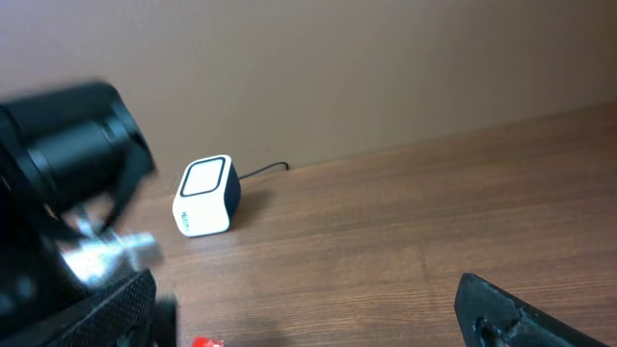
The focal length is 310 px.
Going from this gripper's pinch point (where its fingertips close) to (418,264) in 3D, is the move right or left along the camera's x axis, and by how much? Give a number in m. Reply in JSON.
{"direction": "right", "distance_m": 0.122}

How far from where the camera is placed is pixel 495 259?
31.5 cm

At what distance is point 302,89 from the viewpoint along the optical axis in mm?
574

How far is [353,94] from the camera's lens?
0.57 m

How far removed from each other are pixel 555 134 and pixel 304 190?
0.42 metres

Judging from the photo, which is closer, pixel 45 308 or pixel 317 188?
pixel 45 308

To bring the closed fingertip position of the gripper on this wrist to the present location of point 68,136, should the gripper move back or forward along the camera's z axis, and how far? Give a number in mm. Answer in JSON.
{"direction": "forward", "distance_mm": 51}

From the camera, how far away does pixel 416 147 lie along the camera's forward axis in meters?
0.58

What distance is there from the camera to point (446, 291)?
29.6cm

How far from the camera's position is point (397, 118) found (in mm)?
585

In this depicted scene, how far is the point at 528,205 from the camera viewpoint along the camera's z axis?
37.0 cm

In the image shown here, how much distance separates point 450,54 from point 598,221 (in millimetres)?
329

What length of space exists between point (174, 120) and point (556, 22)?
2.251 ft

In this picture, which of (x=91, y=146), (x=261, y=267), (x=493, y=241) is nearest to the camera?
(x=91, y=146)

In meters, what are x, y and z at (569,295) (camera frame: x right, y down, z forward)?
(0.223, 0.104, 0.262)

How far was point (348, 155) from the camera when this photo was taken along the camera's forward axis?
62.7 cm

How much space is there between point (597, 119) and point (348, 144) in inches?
16.11

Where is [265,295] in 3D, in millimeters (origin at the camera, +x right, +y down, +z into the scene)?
(-45, 139, 353)

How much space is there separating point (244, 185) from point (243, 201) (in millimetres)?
70

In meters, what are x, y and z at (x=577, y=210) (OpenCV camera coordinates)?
(0.303, 0.043, 0.344)

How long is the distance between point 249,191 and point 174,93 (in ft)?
0.77

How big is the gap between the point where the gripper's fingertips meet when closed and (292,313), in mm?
252

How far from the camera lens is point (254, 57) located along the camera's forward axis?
1.820 feet

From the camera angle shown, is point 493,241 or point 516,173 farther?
point 516,173

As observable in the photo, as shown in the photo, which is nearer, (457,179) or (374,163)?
(457,179)

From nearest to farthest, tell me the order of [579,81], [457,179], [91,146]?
[91,146] → [457,179] → [579,81]

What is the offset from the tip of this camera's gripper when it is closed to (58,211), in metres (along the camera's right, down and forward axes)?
(-0.120, -0.016, 0.056)
